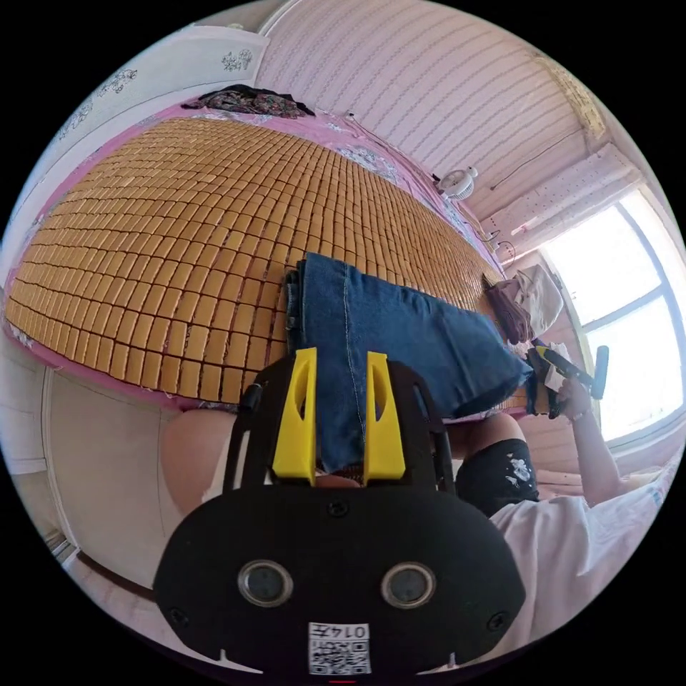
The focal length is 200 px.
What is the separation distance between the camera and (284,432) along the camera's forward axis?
71 millimetres

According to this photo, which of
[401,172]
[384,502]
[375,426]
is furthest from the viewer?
[401,172]

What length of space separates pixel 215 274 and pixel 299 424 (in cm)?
28.1

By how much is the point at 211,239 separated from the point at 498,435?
83.5cm

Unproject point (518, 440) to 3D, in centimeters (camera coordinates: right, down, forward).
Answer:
(50.2, 26.4, 42.2)

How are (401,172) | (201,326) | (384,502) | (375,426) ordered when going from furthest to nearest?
(401,172)
(201,326)
(375,426)
(384,502)

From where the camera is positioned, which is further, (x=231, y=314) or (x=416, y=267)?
(x=416, y=267)

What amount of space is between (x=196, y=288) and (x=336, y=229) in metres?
0.311

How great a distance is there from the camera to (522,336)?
2.367 feet

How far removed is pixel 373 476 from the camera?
60mm

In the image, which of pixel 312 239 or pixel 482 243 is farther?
pixel 482 243

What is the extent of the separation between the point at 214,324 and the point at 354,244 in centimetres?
33.2

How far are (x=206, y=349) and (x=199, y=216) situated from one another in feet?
0.826

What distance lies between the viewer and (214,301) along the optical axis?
236mm

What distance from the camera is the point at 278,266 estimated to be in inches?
11.80

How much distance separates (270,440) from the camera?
68 mm

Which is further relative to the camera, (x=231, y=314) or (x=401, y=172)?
(x=401, y=172)

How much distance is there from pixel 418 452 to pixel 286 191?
0.533 meters

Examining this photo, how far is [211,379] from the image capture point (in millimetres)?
211

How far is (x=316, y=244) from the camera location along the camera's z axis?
13.97 inches

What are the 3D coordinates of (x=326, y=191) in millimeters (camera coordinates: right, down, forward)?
(-54, -426, 439)

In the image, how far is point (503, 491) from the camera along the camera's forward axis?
0.976 ft

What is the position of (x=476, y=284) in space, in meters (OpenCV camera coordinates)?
(0.599, -0.301, 0.785)
